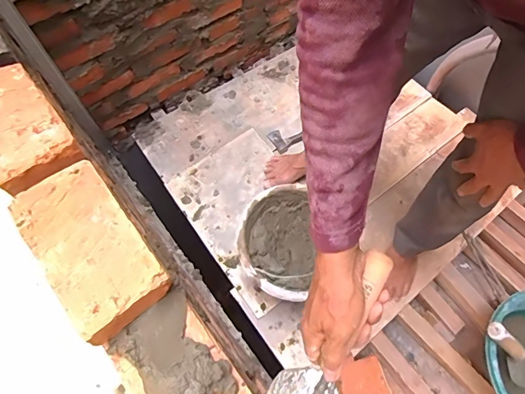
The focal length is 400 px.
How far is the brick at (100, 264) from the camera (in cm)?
45.8
